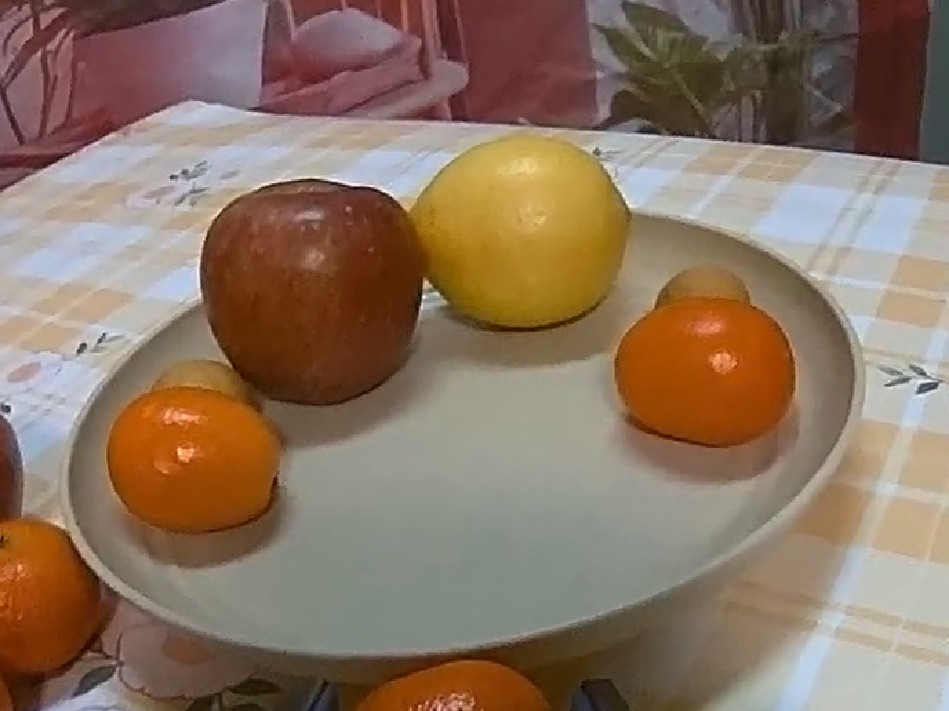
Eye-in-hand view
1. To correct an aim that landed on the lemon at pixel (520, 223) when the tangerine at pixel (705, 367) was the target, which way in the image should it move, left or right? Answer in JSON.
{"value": "right"}
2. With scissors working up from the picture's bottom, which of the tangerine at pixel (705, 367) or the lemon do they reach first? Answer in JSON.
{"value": "the tangerine"}
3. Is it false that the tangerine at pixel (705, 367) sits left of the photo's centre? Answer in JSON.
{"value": "yes"}
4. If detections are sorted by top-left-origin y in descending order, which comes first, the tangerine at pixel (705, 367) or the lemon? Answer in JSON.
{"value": "the tangerine"}
